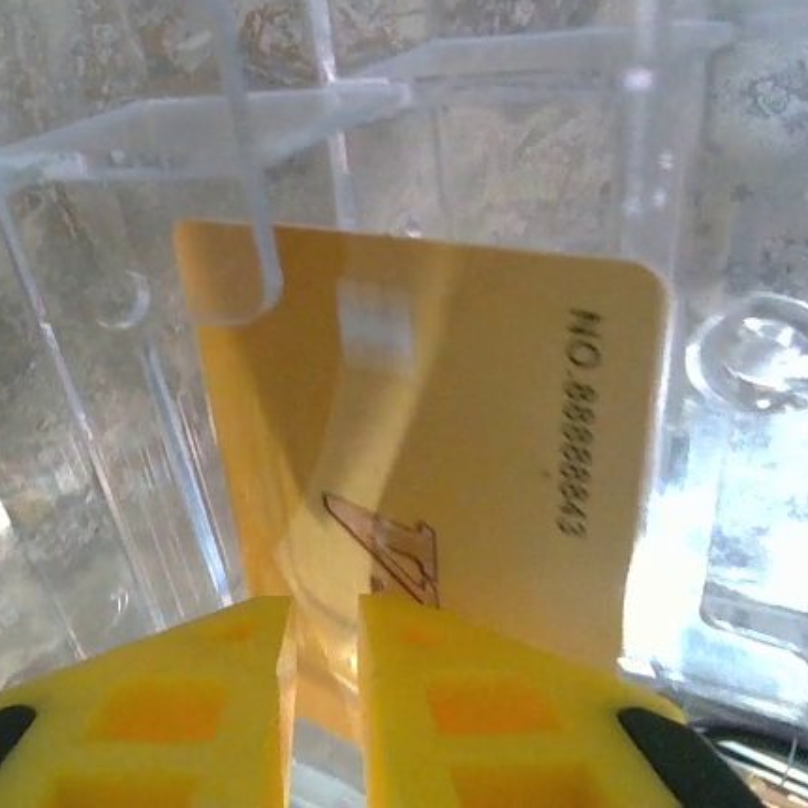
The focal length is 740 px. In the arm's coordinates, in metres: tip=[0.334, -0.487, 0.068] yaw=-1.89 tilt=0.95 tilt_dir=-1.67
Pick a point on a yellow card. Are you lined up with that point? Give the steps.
Yellow card: pixel (457, 453)
Spot straight below the gripper: (100, 530)
Offset right in the picture ≈ 0.001 m
Offset up in the picture ≈ 0.029 m
Picture right, in the arm's axes = (cos(yaw), sin(yaw)) = (cos(-1.89), sin(-1.89)) = (-0.314, -0.949)
Picture up, in the arm's axes = (-sin(yaw), cos(yaw)) = (0.949, -0.314)
Move = offset right × picture right + offset up × picture up = 0.001 × (-0.314, -0.949) + 0.029 × (0.949, -0.314) = (0.027, -0.010) m
Target = tip + move = (0.334, -0.487) + (0.027, -0.010) = (0.361, -0.497) m
Distance to move = √(0.027² + (-0.010)²) = 0.029 m
Lined up (within 0.02 m)? 0.029 ≥ 0.02, so no
